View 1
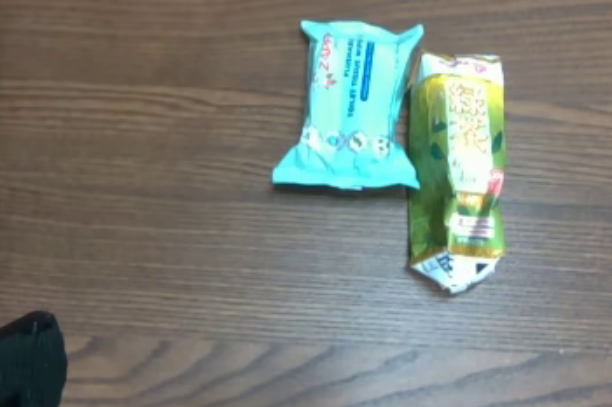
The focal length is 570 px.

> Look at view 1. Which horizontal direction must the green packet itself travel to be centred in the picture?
Left
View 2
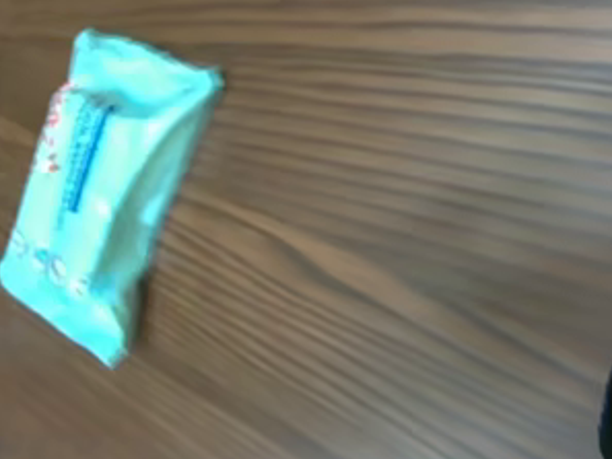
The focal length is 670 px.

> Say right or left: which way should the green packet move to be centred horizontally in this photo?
Right
